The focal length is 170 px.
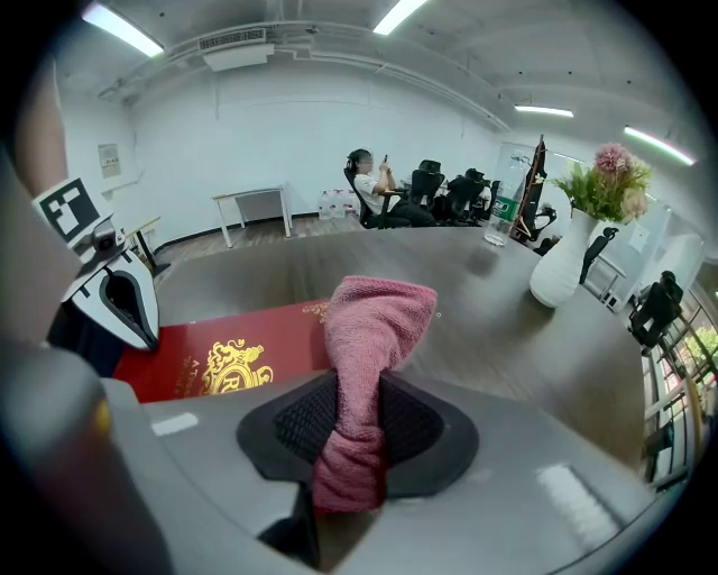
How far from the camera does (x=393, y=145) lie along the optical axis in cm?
254.7

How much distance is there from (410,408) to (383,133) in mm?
3697

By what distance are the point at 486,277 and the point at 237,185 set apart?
136.07 inches

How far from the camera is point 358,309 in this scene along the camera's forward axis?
0.11 meters

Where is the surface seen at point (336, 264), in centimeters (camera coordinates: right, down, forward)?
(-4.7, -4.9, 33.3)

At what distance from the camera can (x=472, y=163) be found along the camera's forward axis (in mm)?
2982

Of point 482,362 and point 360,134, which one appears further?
point 360,134

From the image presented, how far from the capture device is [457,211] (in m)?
2.49

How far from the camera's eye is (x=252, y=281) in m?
0.28

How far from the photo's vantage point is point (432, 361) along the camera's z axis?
177 mm

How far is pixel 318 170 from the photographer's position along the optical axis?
8.218ft

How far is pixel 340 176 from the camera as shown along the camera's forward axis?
267.1 cm

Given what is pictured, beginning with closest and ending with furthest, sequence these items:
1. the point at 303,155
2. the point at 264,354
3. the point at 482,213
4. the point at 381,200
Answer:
the point at 264,354 → the point at 381,200 → the point at 303,155 → the point at 482,213

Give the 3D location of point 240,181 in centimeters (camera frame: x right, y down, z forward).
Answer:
(-198.1, -179.4, 219.3)

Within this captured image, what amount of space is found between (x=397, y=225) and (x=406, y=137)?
2.37 meters

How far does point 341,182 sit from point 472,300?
3.17 m

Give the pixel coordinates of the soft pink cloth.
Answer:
(377, 315)

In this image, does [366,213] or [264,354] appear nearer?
[264,354]
